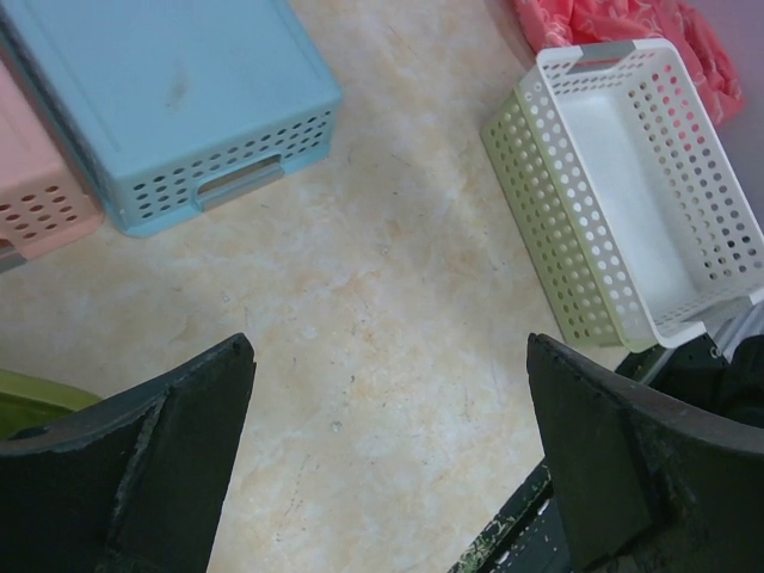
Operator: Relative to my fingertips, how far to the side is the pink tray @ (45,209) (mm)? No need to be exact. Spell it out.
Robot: Two hundred forty millimetres left
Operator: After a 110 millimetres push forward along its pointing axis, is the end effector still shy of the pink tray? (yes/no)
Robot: Yes
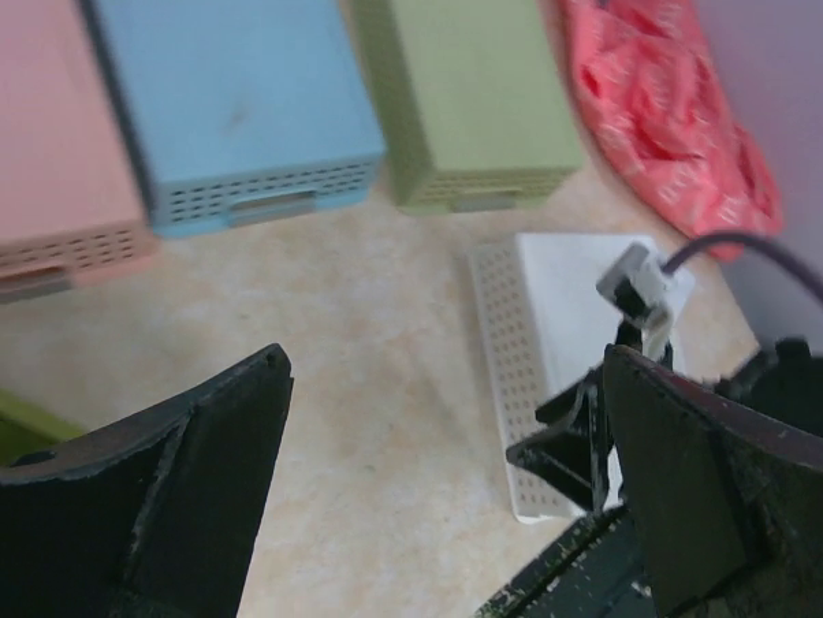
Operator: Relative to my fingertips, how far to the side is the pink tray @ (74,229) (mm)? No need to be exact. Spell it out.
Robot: Two hundred forty-nine millimetres left
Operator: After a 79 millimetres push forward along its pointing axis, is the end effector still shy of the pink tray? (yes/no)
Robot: Yes
